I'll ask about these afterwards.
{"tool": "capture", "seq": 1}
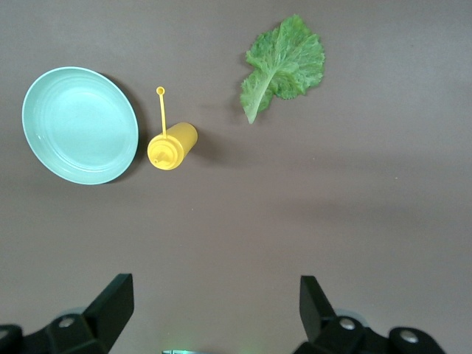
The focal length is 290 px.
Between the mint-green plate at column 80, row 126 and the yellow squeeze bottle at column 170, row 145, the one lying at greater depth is the mint-green plate.
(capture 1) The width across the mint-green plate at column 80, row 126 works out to 20.1 centimetres.
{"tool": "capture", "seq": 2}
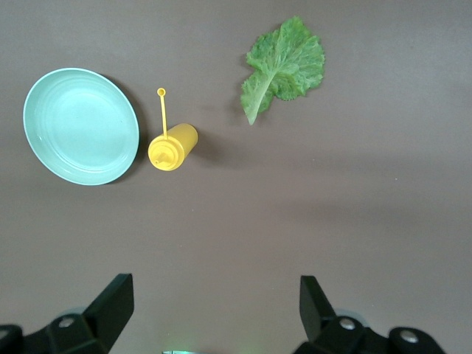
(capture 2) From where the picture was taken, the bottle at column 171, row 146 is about 36.2 centimetres away.
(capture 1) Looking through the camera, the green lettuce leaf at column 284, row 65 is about 44.5 centimetres away.
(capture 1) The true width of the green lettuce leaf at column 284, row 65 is 14.1 centimetres.
